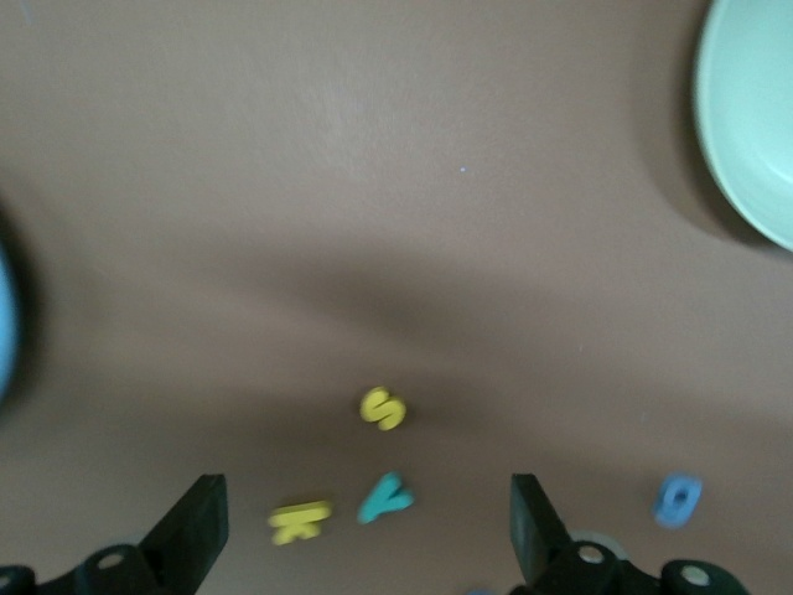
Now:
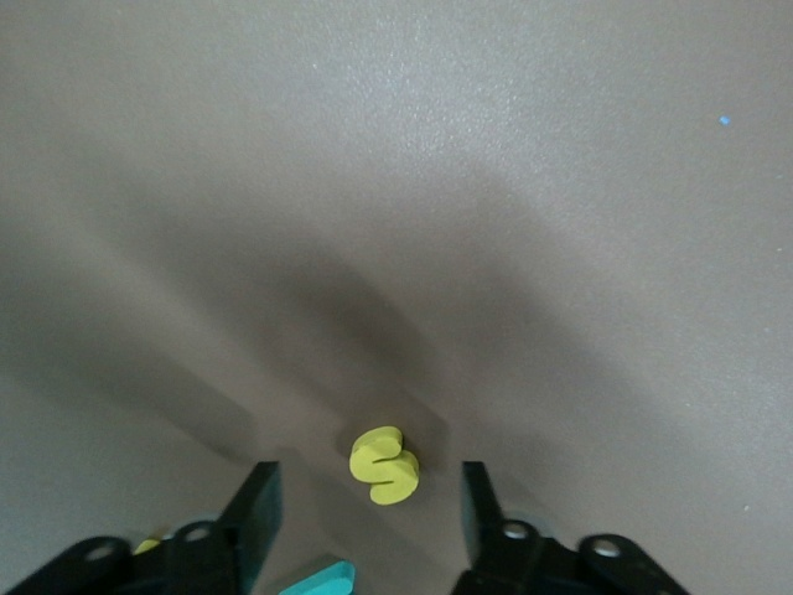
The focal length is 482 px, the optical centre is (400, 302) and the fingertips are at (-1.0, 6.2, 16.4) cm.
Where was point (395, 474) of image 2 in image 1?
[389, 410]
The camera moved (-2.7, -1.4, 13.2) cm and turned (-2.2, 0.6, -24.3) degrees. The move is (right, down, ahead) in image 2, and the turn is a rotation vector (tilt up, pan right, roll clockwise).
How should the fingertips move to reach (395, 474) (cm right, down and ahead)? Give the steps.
Match in image 1: (389, 410)
Lens distortion: small
With the camera's turn undone = (389, 410) rotated by (2.2, -0.6, 24.3) degrees = (345, 376)
Parallax in y = 376 − 474 = -98 px
Pixels from centre = 376 − 302 = 74 px
Depth = (focal length × move down − pixels from centre × move ahead) ÷ parallax = (482 × (-1.4) − 74 × 13.2) ÷ (-98) = (-674.8 − 976.8) ÷ (-98) = -1651.6 ÷ (-98) = 16.9 cm
Right of the camera = (x − centre x) × depth ÷ focal length = (395 − 400) × 16.9 ÷ 482 = -0.2 cm
Down from the camera = (y − centre y) × depth ÷ focal length = (474 − 302) × 16.9 ÷ 482 = 6.0 cm
Offset = (right, down, depth) − fingertips = (-0.2, 6.0, 16.9) − (-1.0, 6.2, 16.4) = (0.8, -0.2, 0.5) cm
Between the fingers? yes
